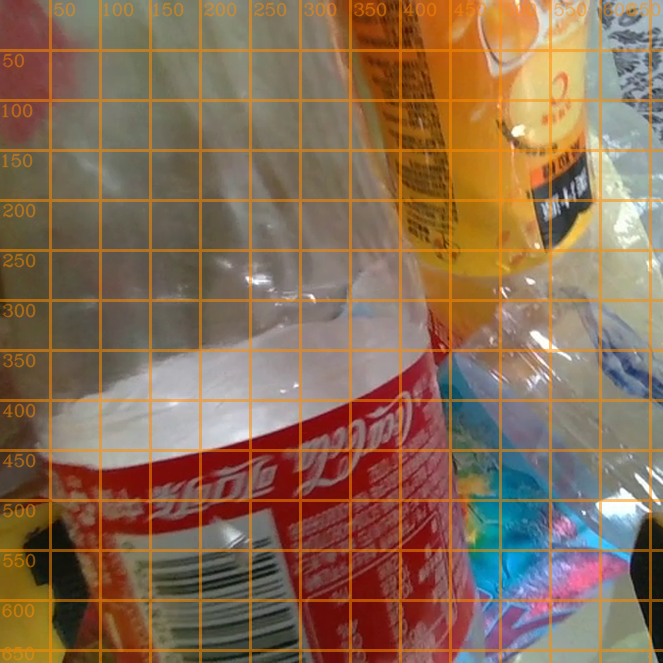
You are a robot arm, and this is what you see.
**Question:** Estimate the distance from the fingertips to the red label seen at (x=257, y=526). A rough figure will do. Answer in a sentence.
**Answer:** From the end effector fingertips to the red label seen at (x=257, y=526) it is 0.03 meters.

